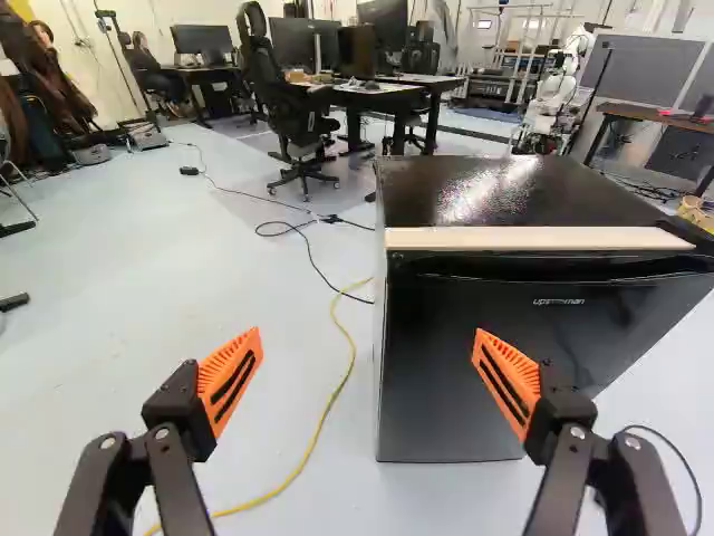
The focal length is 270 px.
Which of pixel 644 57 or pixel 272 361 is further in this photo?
pixel 644 57

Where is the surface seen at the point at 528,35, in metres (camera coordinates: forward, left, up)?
(4.818, -2.988, 4.560)

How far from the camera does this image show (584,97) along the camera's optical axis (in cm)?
242.4

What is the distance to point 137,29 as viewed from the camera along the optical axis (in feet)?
12.913

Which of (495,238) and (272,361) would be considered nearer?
(495,238)

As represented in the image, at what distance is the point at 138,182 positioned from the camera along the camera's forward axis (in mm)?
2626

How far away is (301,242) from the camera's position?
5.912 feet

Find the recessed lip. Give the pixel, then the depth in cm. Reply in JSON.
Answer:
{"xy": [559, 268], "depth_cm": 34.2}

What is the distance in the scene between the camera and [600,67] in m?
2.249

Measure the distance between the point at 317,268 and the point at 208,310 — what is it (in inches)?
23.85

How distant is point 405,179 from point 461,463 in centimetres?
87.3

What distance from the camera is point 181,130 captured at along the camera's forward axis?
430.5cm

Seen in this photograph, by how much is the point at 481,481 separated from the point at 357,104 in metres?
2.005

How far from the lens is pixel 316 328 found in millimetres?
1250

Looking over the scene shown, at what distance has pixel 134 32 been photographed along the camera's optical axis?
3.858 m

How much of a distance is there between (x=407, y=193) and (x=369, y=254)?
1240mm

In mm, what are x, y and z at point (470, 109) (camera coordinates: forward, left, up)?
(5281, -2041, 3386)

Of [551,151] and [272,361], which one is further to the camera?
[551,151]
